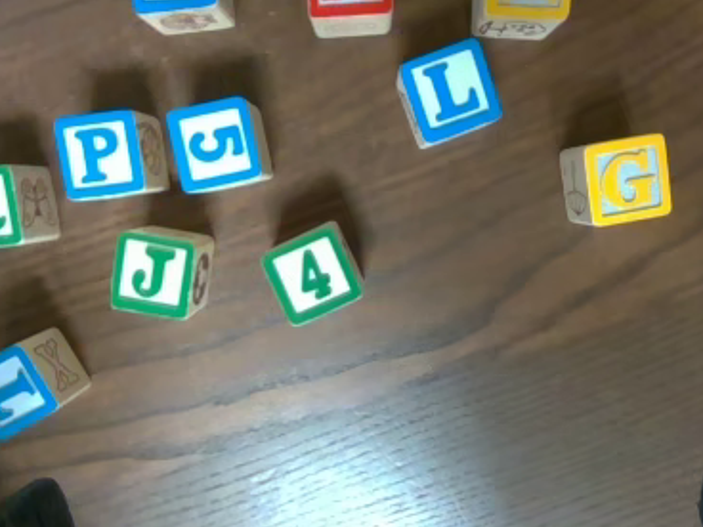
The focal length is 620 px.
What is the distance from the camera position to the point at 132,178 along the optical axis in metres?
0.231

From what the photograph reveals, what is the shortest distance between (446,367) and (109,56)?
0.625 feet

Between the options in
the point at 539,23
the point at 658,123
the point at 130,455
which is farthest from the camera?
the point at 130,455

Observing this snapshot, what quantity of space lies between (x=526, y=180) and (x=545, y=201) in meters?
0.012

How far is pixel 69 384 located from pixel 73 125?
105mm

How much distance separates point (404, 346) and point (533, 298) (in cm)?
5.9

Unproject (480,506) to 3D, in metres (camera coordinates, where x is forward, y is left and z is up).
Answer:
(0.275, -0.059, -0.110)

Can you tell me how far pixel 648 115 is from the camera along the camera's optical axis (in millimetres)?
253

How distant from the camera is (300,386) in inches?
10.65

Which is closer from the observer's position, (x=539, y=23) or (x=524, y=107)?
(x=539, y=23)

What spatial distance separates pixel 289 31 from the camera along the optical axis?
0.253 m

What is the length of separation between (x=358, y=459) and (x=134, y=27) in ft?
0.671

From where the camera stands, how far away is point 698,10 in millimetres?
247

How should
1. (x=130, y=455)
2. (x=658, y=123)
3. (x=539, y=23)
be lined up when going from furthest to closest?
(x=130, y=455)
(x=658, y=123)
(x=539, y=23)

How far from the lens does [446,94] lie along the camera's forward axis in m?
0.224

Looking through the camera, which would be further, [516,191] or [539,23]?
[516,191]

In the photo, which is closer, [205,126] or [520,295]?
[205,126]

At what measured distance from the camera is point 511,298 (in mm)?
263

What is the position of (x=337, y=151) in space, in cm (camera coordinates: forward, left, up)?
(25.8, 0.6, 4.6)

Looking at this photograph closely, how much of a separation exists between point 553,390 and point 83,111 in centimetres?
23.1

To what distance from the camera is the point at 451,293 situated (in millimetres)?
264

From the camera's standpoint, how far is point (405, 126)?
0.840ft

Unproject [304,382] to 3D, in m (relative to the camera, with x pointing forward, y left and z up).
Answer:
(0.270, 0.020, -0.052)
